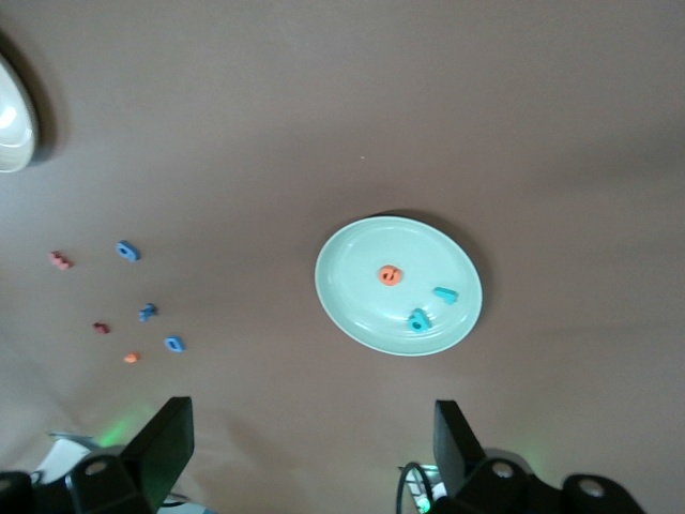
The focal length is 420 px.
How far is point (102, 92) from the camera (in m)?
0.497
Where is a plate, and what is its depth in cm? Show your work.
Position in the image: (371, 305)
Edge pixels: (318, 259), (479, 313)
Apparent size = sqrt((479 - 318)^2 + (313 - 259)^2) = 170 px
True size: about 19.6 cm
Depth = focal length * true size / apparent size = 420 * 19.6 / 170 = 48.4 cm
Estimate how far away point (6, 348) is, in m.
0.949
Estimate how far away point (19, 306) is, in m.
0.830
